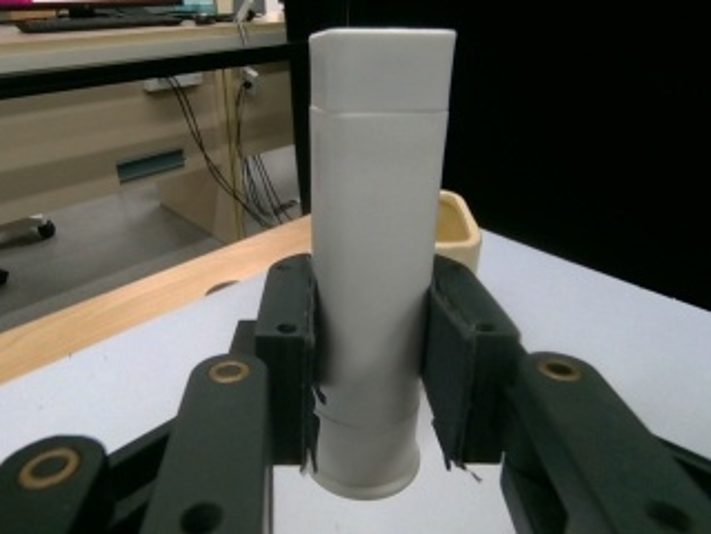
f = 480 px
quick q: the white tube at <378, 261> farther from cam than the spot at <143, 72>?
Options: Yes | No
No

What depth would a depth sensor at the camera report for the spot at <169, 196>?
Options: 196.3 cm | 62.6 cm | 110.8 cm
196.3 cm

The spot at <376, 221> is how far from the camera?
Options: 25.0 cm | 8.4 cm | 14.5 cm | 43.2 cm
8.4 cm

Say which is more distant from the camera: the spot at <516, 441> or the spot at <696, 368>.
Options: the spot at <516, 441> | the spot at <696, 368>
the spot at <696, 368>

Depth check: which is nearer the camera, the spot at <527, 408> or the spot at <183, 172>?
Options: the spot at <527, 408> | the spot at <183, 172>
the spot at <527, 408>

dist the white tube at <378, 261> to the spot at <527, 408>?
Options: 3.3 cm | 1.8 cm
3.3 cm

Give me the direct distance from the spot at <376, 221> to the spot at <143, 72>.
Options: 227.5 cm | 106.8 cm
106.8 cm

